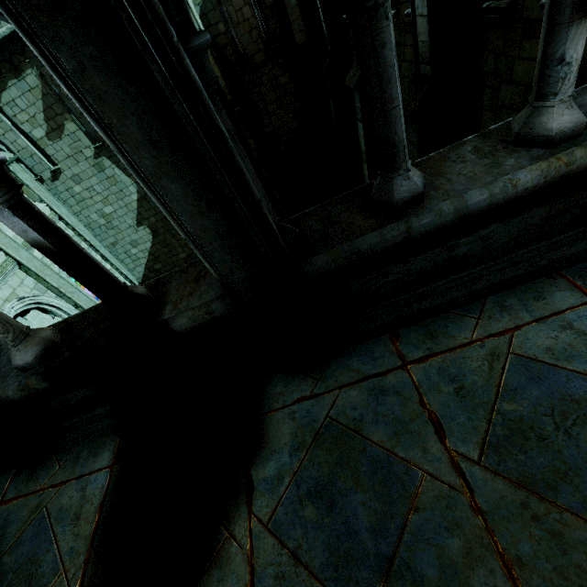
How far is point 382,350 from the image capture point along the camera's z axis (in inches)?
95.0

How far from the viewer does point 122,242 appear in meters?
13.8

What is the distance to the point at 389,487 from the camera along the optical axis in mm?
1798

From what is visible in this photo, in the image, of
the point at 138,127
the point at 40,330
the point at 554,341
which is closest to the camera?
the point at 138,127

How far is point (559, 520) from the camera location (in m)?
1.45

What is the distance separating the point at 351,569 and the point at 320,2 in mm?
12067

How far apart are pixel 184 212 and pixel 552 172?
215cm

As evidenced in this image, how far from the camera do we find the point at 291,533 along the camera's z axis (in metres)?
1.83

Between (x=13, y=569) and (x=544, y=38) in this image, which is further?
(x=13, y=569)

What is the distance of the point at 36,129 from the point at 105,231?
13.8ft

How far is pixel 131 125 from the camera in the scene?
4.02ft

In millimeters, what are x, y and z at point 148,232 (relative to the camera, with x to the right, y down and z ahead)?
(-6741, -2828, 13609)

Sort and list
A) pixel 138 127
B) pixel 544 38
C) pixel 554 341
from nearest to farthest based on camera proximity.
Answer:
pixel 138 127 → pixel 544 38 → pixel 554 341

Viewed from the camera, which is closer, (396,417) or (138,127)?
(138,127)

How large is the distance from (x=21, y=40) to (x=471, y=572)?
594 inches

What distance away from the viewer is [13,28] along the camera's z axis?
8.71 meters

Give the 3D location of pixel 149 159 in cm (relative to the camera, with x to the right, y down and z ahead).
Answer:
(-65, -60, 132)

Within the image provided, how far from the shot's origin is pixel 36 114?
1032cm

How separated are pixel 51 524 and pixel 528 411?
380cm

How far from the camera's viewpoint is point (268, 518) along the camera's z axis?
1933mm

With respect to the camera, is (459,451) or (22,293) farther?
(22,293)

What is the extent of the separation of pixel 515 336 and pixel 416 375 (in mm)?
743

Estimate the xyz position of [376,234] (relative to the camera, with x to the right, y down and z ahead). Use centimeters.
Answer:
(54, -38, 191)
